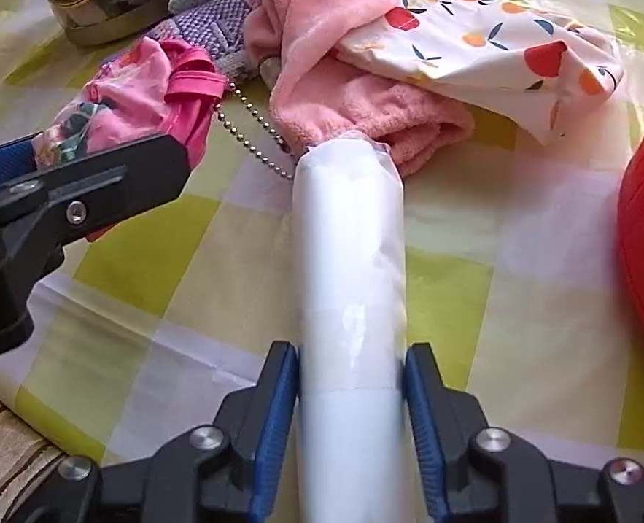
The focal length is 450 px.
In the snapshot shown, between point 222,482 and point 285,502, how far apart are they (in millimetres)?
66

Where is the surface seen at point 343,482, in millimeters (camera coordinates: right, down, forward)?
(5, 54, 99)

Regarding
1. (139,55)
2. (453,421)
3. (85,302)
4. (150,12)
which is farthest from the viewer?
(150,12)

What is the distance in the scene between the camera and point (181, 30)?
217mm

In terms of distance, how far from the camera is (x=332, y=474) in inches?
3.98

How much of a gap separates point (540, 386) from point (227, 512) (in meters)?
0.107

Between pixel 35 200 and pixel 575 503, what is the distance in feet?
0.386

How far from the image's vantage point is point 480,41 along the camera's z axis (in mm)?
189

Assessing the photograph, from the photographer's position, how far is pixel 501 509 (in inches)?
2.38

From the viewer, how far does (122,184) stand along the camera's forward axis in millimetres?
98

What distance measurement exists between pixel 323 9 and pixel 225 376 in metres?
0.153

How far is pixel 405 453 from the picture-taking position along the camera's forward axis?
10.8 centimetres

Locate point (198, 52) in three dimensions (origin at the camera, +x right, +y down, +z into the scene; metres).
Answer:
(-0.040, -0.066, 0.129)

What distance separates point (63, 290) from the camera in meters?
0.179

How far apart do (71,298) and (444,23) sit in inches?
8.61

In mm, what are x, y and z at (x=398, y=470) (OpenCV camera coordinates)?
(18, 53, 104)

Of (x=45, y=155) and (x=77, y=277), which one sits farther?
(x=77, y=277)

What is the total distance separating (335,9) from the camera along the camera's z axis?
167mm

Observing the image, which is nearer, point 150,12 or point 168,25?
point 168,25

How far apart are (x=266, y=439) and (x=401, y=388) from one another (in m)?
0.043

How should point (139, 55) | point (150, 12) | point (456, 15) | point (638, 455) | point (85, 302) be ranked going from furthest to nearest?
point (150, 12) → point (456, 15) → point (85, 302) → point (139, 55) → point (638, 455)

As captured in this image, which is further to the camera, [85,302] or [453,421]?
[85,302]

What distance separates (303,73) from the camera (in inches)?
6.33
